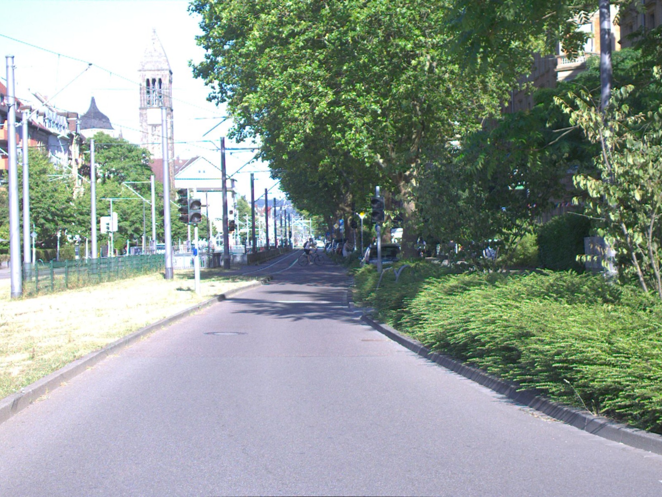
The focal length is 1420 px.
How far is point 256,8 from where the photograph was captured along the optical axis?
4521cm

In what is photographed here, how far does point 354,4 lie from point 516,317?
32741mm

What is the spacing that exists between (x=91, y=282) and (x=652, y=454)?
146 feet

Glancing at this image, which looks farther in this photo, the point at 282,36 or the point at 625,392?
the point at 282,36

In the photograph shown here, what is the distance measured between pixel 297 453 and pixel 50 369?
7.42 meters

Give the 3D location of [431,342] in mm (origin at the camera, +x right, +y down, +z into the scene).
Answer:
(1500, 1394, 21247)

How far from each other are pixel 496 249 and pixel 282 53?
2151 cm

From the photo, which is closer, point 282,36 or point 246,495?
point 246,495

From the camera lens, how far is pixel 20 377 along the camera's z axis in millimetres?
16188

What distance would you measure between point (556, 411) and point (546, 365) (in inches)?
17.1

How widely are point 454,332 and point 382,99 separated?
84.6 ft

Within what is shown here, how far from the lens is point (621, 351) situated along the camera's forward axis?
1197 centimetres

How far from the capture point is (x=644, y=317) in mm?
13193

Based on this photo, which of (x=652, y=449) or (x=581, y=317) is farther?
(x=581, y=317)

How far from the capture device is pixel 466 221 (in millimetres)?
24240

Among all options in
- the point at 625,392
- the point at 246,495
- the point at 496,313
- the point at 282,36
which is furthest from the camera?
the point at 282,36

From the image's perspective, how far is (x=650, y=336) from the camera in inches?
477

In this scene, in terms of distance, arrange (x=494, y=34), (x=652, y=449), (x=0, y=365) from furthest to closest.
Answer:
1. (x=494, y=34)
2. (x=0, y=365)
3. (x=652, y=449)

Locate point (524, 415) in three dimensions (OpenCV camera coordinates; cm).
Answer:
(180, 154, 1321)

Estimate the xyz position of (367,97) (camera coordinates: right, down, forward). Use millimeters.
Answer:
(1118, -4598, 43608)

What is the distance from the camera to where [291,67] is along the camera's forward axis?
45090 millimetres

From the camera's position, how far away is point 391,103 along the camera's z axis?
43.9 meters

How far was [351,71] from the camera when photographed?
44965 millimetres
